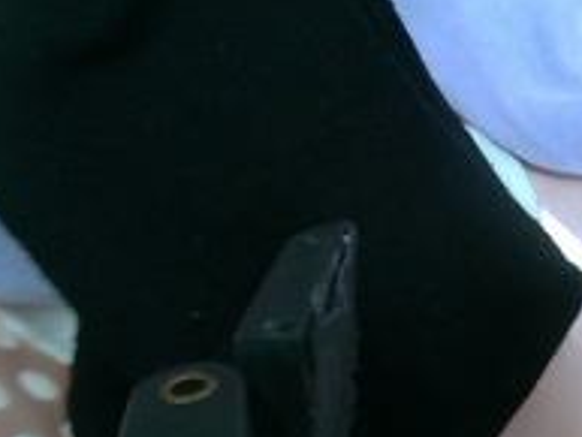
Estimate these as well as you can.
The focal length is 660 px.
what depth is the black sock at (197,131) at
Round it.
16 centimetres
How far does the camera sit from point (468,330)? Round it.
13 centimetres
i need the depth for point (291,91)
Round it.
15 centimetres
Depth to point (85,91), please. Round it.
16 centimetres
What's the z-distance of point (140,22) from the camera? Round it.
16 centimetres
